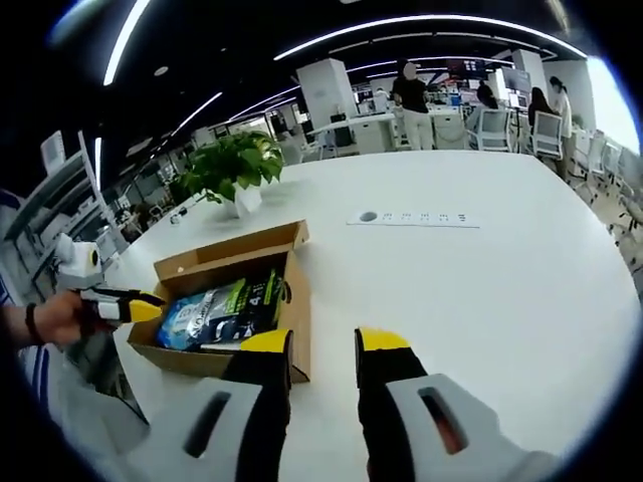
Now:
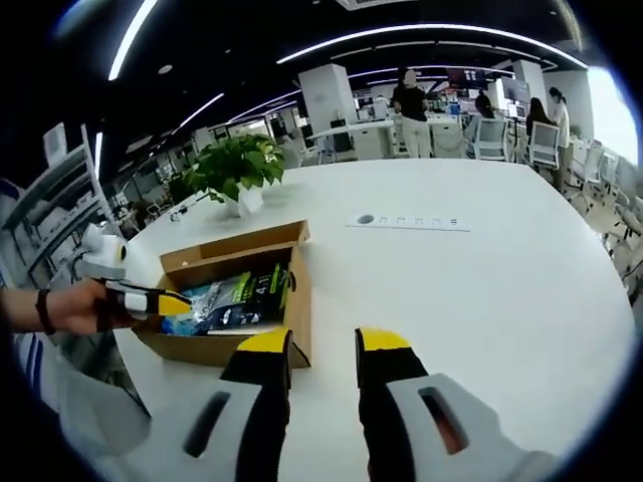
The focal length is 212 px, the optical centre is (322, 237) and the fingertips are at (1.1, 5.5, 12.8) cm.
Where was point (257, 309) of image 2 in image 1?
[250, 321]
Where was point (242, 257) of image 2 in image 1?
[236, 263]
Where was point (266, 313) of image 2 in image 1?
[259, 327]
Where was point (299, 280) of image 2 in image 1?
[294, 290]
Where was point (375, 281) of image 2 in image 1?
[378, 284]
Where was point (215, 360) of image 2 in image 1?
[211, 373]
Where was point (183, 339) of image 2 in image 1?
[177, 353]
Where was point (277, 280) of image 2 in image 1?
[272, 289]
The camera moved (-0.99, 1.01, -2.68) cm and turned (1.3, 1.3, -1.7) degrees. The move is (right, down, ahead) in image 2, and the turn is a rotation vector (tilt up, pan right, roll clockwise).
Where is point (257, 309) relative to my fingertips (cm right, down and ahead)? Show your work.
Match in image 1: (250, 321)
Lens distortion: too large to triangulate
Depth by eye ≈ 24.0 cm
Right of the camera ≈ -7.9 cm
Down from the camera ≈ 8.8 cm
From the fingertips = (right, down, depth) - fingertips = (-7.9, 8.8, 24.0) - (1.1, 5.5, 12.8) = (-9.0, 3.3, 11.2) cm
Is that point where the fingertips would close? no
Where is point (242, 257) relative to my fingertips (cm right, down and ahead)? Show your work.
Match in image 1: (236, 263)
Lens distortion: too large to triangulate
Depth by eye ≈ 32.2 cm
Right of the camera ≈ -12.7 cm
Down from the camera ≈ 3.2 cm
From the fingertips = (right, down, depth) - fingertips = (-12.7, 3.2, 32.2) - (1.1, 5.5, 12.8) = (-13.8, -2.3, 19.4) cm
Is that point where the fingertips would close? no
